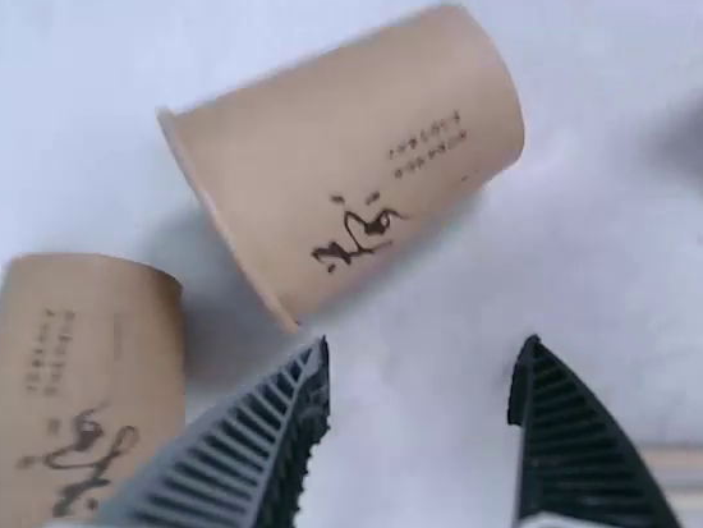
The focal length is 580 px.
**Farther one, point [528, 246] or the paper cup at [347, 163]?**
When point [528, 246] and the paper cup at [347, 163] are compared by camera distance, the farther is point [528, 246].

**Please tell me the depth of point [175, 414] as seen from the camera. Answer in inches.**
Point [175, 414] sits 6.2in from the camera.

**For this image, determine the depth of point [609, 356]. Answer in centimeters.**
The depth of point [609, 356] is 16.7cm.

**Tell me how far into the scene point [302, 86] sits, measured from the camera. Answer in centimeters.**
From the lens, point [302, 86] is about 13.5cm away.

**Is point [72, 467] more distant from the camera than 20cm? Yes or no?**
No

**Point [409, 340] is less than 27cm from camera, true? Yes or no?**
Yes

